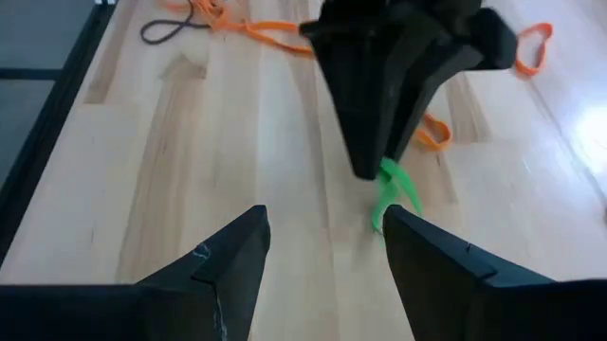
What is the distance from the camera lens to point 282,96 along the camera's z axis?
0.807 ft

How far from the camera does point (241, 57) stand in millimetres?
267

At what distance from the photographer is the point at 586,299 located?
0.040m

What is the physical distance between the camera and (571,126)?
242 mm

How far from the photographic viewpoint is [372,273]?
6.99 inches

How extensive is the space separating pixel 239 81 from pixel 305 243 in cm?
14.5

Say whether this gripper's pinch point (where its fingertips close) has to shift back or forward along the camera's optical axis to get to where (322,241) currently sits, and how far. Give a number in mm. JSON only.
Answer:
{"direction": "forward", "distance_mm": 77}

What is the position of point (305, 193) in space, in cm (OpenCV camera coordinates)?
(0.2, 1.6, 20.2)

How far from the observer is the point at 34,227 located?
183mm

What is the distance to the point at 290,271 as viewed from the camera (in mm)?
176

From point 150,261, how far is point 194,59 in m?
0.173

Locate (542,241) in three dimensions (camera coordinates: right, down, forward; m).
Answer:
(0.151, 0.045, 0.192)

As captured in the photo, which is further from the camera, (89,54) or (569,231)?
(89,54)

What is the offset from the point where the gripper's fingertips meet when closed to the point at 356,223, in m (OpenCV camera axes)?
(0.023, 0.015, 0.084)

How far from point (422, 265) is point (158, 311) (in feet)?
0.212

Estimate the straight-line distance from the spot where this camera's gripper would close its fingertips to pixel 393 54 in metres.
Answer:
0.074

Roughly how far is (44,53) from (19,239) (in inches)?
6.76

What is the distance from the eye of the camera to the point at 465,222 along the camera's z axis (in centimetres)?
19.7

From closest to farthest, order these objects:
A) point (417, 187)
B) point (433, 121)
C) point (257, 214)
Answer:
point (257, 214) → point (417, 187) → point (433, 121)

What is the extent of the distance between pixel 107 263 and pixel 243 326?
0.137m

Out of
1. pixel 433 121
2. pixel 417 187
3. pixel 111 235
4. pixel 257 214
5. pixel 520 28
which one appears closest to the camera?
pixel 257 214

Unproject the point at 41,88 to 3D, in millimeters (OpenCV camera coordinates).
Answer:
(-205, -64, 240)

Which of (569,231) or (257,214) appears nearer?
(257,214)

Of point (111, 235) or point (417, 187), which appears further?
point (417, 187)

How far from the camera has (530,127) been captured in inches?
9.45

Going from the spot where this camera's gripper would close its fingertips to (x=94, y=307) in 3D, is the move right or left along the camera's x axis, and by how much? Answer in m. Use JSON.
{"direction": "left", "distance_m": 0.033}

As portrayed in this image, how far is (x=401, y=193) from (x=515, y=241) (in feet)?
0.245
